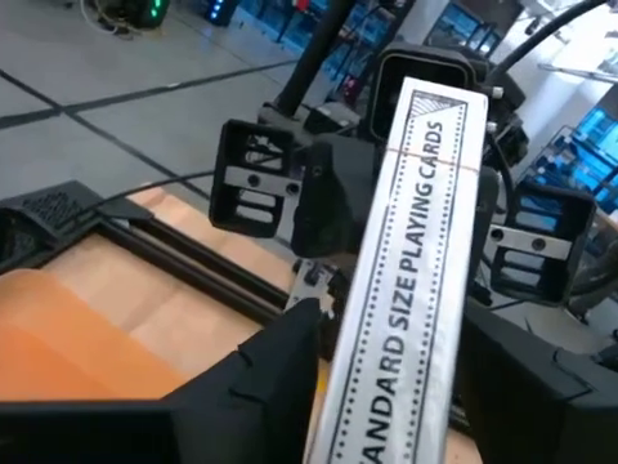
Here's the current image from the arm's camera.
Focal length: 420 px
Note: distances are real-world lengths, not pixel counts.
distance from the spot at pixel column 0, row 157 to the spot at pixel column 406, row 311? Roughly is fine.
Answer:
2.3 meters
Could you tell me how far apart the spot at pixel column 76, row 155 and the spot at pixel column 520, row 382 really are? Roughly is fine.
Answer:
2.4 meters
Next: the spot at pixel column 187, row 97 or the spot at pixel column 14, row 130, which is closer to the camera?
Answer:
The spot at pixel column 14, row 130
